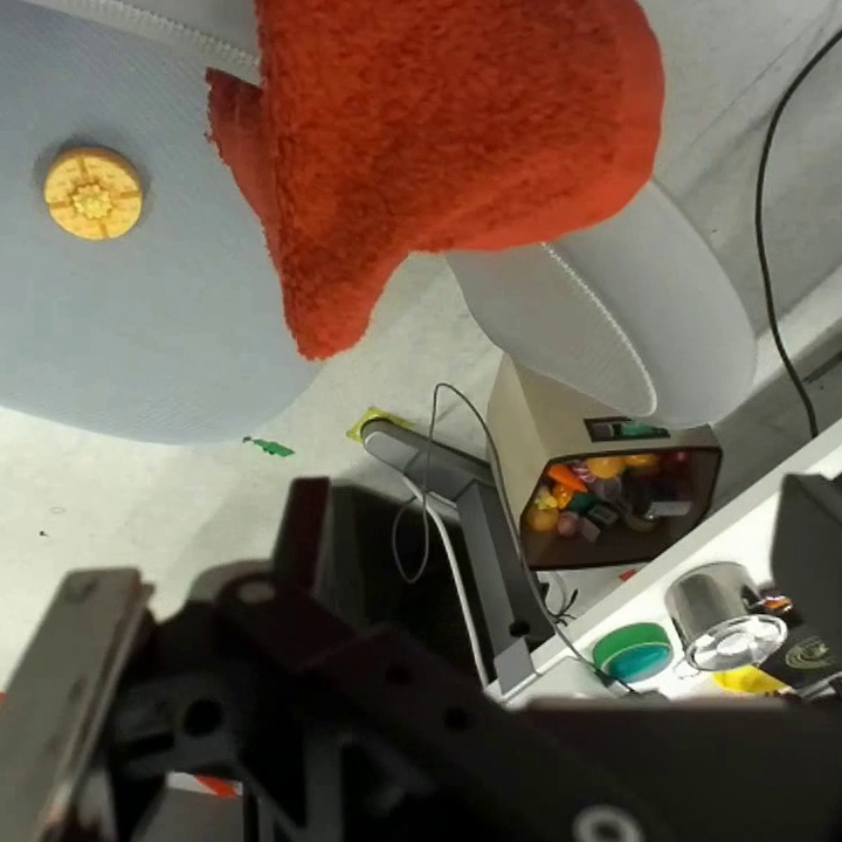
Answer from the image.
| width of the yellow disc seen at column 92, row 193 in scene | 74 mm |
| the yellow disc seen at column 92, row 193 z-depth | 664 mm |
